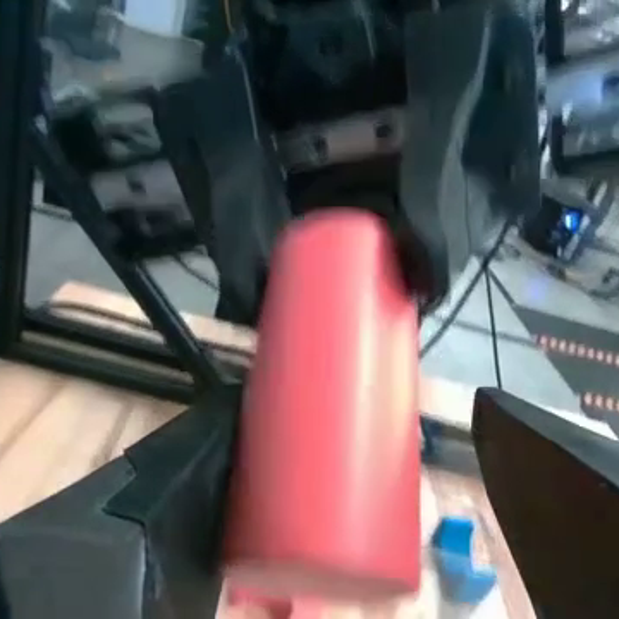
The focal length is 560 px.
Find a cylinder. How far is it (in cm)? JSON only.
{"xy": [322, 525], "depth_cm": 6.9}
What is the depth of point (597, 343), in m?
3.560
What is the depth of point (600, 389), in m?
2.969
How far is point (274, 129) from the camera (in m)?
0.172
